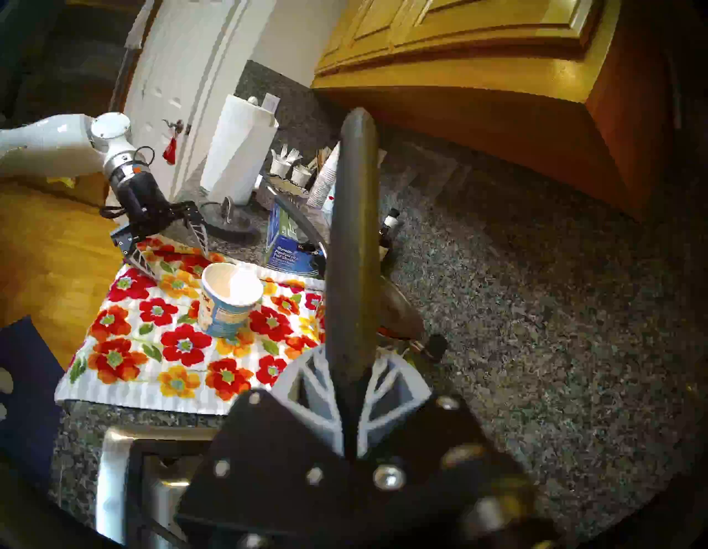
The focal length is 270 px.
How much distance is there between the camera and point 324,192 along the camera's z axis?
3.354 ft

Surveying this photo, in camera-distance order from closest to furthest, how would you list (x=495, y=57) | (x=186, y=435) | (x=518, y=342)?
(x=186, y=435) < (x=495, y=57) < (x=518, y=342)

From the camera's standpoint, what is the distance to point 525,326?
44.5cm

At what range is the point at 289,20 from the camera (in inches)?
41.12

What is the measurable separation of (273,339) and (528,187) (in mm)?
562

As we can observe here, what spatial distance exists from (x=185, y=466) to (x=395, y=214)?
714 millimetres

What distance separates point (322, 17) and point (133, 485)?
1.645 meters

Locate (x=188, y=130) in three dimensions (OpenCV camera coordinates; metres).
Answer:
(-0.851, -0.750, 1.297)

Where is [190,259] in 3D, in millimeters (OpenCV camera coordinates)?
(-307, -25, 501)

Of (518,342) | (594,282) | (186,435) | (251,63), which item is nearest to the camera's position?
(186,435)

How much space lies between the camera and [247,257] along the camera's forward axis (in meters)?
0.611

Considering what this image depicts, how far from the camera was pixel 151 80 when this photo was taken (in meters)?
1.356

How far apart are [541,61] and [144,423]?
0.562 m

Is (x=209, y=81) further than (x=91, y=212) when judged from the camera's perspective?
No

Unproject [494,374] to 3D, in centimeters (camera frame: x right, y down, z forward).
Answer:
(26.9, 19.0, 47.0)

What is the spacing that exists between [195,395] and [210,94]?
146.0cm

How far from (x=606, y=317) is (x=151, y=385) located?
615 mm

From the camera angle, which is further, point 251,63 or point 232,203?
point 251,63

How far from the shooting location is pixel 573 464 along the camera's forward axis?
1.009 ft

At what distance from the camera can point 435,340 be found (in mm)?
470

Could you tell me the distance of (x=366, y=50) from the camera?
1.978ft

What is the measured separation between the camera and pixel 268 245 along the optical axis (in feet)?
2.102

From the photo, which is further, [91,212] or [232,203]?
[91,212]
